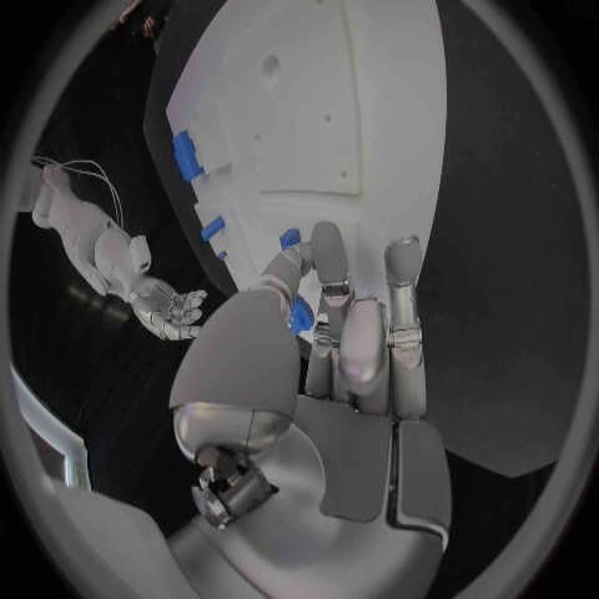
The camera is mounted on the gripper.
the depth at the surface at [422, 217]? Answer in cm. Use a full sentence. Measured from the camera, the surface at [422, 217] is 8.8 cm away.
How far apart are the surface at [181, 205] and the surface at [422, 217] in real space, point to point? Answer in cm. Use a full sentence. The segment joining the surface at [181, 205] and the surface at [422, 217] has a length of 57.6 cm.
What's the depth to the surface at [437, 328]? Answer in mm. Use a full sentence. From the lens, the surface at [437, 328] is about 131 mm away.
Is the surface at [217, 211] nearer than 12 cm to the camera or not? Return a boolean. False
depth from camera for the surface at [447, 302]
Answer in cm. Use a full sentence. The surface at [447, 302] is at a depth of 11.1 cm.
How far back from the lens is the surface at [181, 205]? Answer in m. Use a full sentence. The depth of the surface at [181, 205] is 0.407 m.
